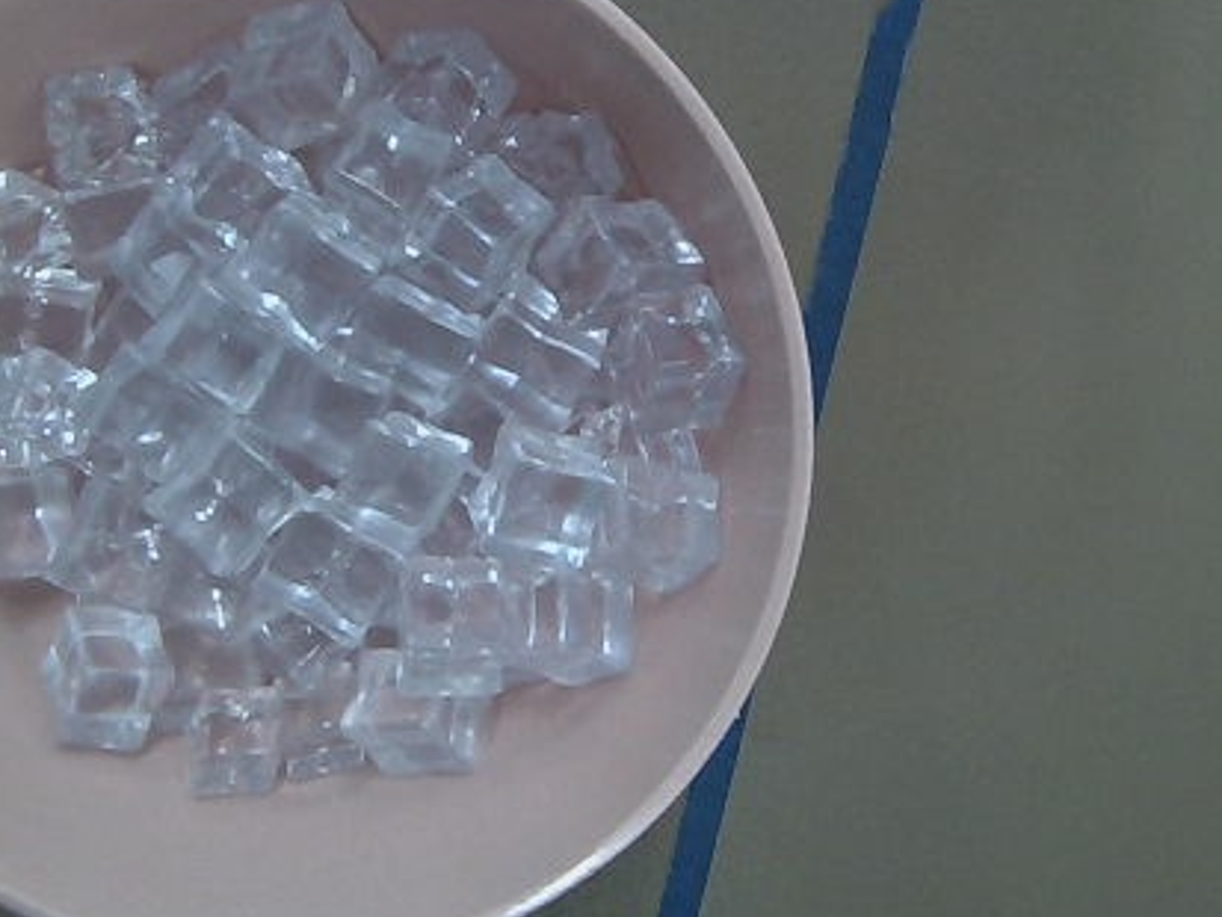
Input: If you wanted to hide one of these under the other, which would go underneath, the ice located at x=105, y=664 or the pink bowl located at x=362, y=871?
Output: the ice
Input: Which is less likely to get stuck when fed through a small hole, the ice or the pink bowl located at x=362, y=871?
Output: the ice
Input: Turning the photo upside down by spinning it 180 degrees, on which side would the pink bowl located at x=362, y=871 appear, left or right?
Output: right
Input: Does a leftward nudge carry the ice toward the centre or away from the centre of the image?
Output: away from the centre
